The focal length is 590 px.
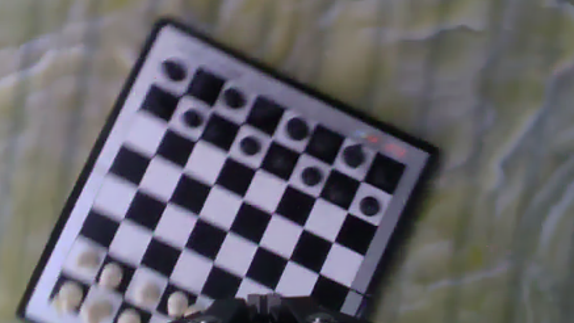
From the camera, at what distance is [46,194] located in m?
0.415

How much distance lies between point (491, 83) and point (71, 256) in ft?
1.014

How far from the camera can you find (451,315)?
1.354 ft

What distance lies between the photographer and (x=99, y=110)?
0.413 meters

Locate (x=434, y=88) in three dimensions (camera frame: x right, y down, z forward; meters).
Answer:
(0.101, -0.050, 0.410)

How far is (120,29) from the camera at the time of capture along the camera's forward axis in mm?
412

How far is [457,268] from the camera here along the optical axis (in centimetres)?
41.2

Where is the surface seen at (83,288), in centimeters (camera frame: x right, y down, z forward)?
(-13.7, 8.5, 40.0)

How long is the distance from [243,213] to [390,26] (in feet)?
0.536

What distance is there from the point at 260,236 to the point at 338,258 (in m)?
0.053

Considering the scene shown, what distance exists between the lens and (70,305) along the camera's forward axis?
1.310ft

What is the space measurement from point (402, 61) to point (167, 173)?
0.586 ft

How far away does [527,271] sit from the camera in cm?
41.1

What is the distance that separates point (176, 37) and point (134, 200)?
0.377 ft

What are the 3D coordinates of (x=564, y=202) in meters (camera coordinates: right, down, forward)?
(0.188, 0.028, 0.410)

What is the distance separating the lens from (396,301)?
413 mm

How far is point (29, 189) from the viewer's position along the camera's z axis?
1.361 feet

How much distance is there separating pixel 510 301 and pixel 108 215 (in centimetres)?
27.9
